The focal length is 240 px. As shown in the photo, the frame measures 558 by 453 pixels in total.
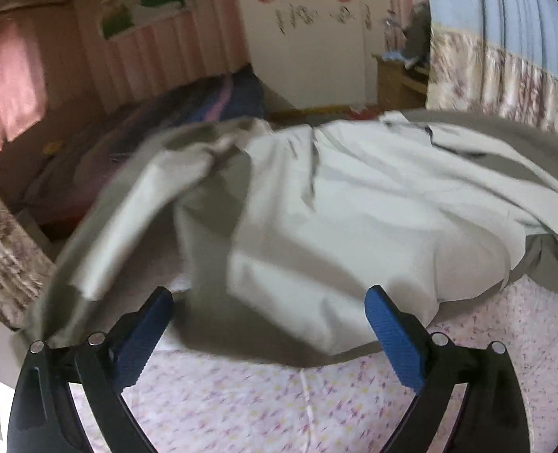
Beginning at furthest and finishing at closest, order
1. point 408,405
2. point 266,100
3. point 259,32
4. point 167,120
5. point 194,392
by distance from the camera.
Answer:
point 266,100 > point 259,32 > point 167,120 > point 194,392 > point 408,405

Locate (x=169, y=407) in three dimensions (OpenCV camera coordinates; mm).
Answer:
(-88, 152, 145)

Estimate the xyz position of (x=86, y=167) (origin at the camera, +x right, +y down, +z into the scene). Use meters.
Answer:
(-1.245, -0.383, 1.181)

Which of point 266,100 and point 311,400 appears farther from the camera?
point 266,100

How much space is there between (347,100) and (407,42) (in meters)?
1.220

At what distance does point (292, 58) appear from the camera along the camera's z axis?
200.3 centimetres

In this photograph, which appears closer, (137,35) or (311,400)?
(311,400)

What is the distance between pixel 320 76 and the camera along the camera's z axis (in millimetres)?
2149

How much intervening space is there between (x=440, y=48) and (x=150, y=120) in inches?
68.38

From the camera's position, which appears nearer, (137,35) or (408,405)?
(408,405)

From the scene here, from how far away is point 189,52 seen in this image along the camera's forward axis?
2259 mm

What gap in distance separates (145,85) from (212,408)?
3468mm

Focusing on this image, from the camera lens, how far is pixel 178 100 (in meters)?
1.781

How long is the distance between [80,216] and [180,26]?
243.9cm

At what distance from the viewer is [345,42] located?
1.877 metres

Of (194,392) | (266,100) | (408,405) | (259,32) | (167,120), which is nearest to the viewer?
(408,405)

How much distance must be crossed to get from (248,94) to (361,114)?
940 millimetres

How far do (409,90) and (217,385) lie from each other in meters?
1.971

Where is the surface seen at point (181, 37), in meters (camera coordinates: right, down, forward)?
(-1.150, -2.291, 2.091)

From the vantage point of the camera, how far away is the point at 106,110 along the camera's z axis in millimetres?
2515

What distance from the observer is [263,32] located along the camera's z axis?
5.896 feet

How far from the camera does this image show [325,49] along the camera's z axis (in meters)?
1.939

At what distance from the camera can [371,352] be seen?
165mm
